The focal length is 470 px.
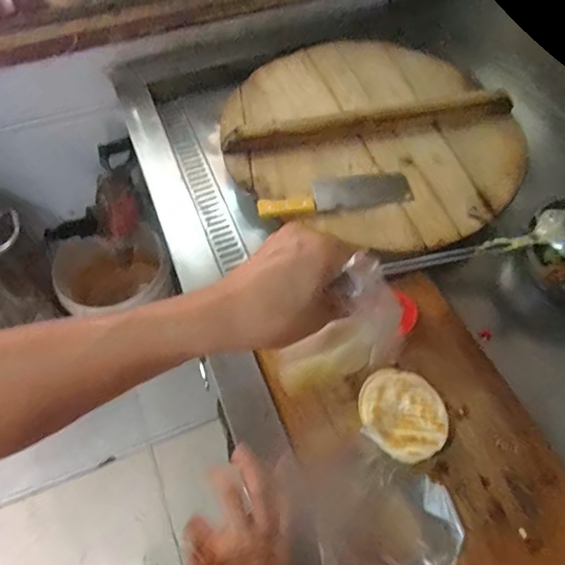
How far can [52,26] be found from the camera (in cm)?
95.7

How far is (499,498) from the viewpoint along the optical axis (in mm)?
602

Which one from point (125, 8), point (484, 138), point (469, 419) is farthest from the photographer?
point (125, 8)

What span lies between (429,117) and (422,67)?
0.17 m

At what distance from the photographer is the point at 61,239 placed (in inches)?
43.96

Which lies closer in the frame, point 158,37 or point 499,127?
point 499,127

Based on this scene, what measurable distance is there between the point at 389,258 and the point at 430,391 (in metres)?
0.23

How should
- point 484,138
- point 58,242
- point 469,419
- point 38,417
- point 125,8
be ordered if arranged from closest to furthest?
point 38,417
point 469,419
point 484,138
point 125,8
point 58,242

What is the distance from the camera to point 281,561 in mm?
396

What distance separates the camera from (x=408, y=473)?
618 millimetres

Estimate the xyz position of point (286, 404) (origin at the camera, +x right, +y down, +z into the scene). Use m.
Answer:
(0.006, 0.172, 0.660)

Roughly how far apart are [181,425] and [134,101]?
91.9 cm

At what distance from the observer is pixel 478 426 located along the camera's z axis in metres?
0.66

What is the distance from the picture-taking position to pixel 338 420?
0.65 metres

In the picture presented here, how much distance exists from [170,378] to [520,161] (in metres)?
1.11

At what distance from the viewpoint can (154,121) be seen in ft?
3.73

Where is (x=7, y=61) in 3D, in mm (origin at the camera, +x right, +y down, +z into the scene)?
(-566, -456, 969)

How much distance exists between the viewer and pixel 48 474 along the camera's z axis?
52.73 inches

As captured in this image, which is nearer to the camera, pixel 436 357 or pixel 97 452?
pixel 436 357

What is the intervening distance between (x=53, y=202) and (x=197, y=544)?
1023 mm

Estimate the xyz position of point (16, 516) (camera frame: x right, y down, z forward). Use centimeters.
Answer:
(-72.7, 63.8, 128.4)

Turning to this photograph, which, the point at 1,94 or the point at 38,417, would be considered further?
the point at 1,94

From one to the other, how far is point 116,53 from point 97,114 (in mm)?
147
